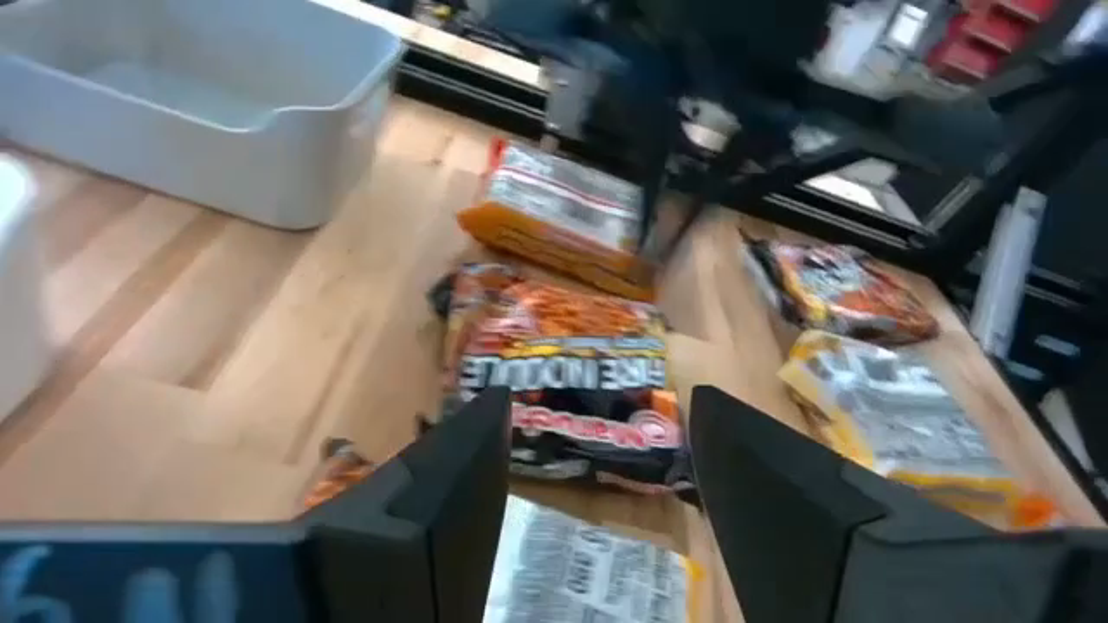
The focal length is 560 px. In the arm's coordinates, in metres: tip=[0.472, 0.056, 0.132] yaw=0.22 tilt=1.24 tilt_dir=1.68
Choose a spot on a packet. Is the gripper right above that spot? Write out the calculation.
Packet: pixel (551, 213)
Going straight down, the gripper lands at: (512, 586)
Error right in the picture ≈ 0.014 m
Error up in the picture ≈ 0.243 m
Picture right, in the arm's axes = (cos(yaw), sin(yaw)) = (cos(0.22), sin(0.22)) = (0.976, 0.218)
Picture up, in the arm's axes = (-sin(yaw), cos(yaw)) = (-0.218, 0.976)
Move = error right · picture right + error up · picture up = 0.014 · (0.976, 0.218) + 0.243 · (-0.218, 0.976) = (-0.039, 0.240) m
New position = tip + move = (0.472, 0.056) + (-0.039, 0.240) = (0.433, 0.296) m
Length of the move = √((-0.039)² + 0.240²) = 0.243 m
Lined up (within 0.02 m)? 0.243 ≥ 0.02, so no
